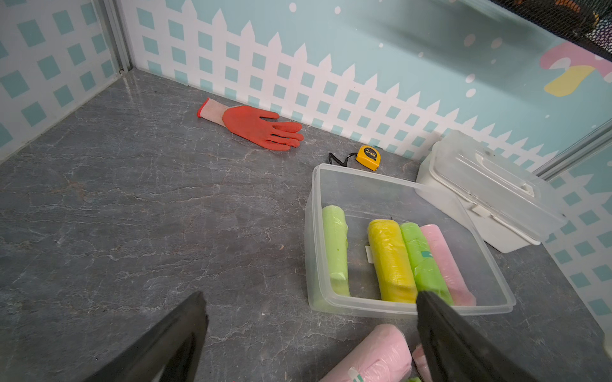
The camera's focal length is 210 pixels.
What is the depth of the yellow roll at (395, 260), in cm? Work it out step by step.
Physical span ≈ 5.2 cm
Edge pixels: (374, 266), (408, 258)
Span in the image = √((408 − 374)² + (266 − 258)²) = 35 px
Distance = focal length × physical span / span in the image = 210 × 5.2 / 35 = 31.2 cm
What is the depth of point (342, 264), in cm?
29.6
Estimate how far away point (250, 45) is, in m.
0.483
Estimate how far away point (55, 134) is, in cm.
33.2
